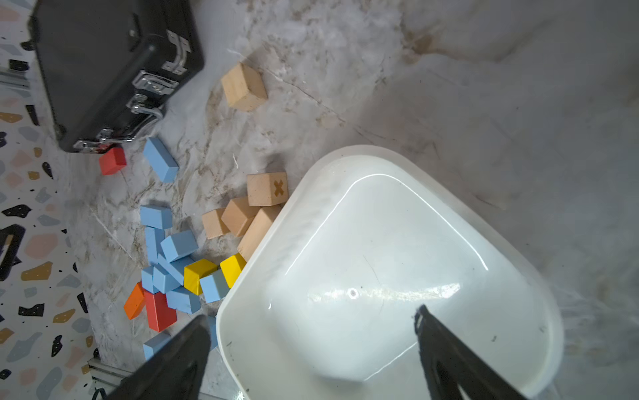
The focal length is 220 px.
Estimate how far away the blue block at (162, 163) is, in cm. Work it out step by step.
Physical size ≈ 6.6 cm
Edges: (147, 140), (173, 179)
Apparent size = √((173 - 147)² + (179 - 140)²) = 47 px
Depth = focal length × physical size / apparent size = 220 × 6.6 / 47 = 30.9 cm
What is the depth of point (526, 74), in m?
0.144
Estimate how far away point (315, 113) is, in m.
0.215
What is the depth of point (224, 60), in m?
0.259
